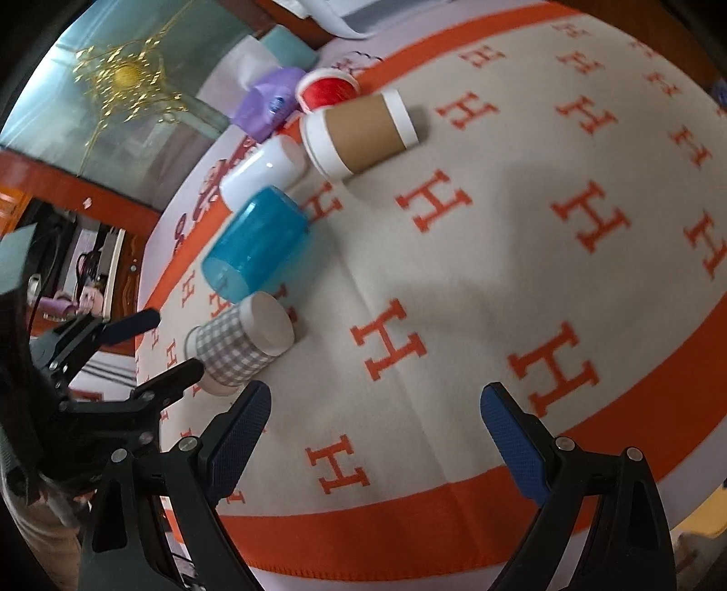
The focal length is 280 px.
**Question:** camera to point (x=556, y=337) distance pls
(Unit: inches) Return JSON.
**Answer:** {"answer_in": 5.8}

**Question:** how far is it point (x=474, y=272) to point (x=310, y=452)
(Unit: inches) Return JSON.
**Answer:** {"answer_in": 7.6}

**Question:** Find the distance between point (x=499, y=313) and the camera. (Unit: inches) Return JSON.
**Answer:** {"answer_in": 6.6}

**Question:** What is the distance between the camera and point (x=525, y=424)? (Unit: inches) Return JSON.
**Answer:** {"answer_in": 3.2}

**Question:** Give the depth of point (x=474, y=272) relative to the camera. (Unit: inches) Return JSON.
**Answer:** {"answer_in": 7.1}

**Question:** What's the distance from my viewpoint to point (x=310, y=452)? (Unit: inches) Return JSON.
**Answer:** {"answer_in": 8.4}

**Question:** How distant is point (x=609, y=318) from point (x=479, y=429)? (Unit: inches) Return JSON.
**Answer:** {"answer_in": 4.4}

